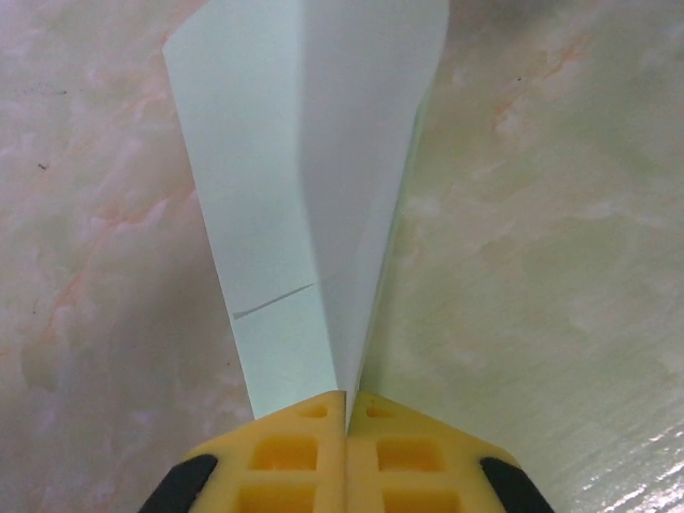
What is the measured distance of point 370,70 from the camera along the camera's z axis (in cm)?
12.7

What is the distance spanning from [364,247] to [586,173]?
0.198ft

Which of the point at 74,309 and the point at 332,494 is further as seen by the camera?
the point at 74,309

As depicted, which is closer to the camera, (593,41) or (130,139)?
(593,41)

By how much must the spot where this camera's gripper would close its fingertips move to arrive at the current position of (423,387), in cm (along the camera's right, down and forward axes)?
(2.0, 0.4, 1.3)

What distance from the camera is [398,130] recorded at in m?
0.122

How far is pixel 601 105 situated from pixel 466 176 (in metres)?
0.039

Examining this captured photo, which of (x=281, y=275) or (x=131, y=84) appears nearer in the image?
(x=281, y=275)

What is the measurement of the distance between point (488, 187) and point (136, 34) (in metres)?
0.140

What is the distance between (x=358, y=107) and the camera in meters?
0.125

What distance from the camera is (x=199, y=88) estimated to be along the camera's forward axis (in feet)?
0.464

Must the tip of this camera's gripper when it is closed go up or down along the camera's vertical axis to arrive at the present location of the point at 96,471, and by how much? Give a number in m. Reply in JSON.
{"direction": "down", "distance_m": 0.036}

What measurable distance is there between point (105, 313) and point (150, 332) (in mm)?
19

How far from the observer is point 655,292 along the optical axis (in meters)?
0.099

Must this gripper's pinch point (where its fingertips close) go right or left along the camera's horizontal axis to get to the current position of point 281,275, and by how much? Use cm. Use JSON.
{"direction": "left", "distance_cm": 1.8}

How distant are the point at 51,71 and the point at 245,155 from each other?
0.329ft

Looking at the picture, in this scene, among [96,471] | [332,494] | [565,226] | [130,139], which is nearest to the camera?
[332,494]

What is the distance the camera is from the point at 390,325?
0.371 ft

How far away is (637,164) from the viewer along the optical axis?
105mm

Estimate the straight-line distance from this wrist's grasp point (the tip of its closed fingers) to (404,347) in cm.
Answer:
2.3

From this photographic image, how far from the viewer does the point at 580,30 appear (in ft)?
0.376

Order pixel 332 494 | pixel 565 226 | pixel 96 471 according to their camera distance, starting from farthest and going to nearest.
pixel 96 471 → pixel 565 226 → pixel 332 494

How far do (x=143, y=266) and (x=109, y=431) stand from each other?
0.052 m

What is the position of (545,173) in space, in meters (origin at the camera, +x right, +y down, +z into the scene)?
(0.054, -0.022, 0.110)

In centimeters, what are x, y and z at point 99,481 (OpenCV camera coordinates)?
(-7.4, 6.9, 12.6)

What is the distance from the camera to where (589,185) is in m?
0.107

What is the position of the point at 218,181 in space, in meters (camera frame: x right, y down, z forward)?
(-0.039, -0.024, 0.133)
